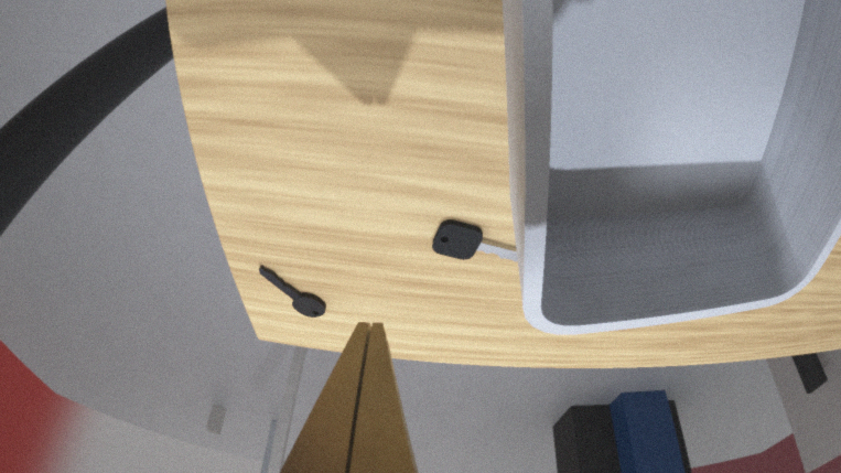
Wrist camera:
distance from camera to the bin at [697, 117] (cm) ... 16.3
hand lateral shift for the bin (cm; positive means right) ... +12.7
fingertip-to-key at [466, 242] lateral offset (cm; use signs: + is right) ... +3.0
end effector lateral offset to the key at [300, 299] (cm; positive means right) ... -6.9
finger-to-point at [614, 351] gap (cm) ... 22.3
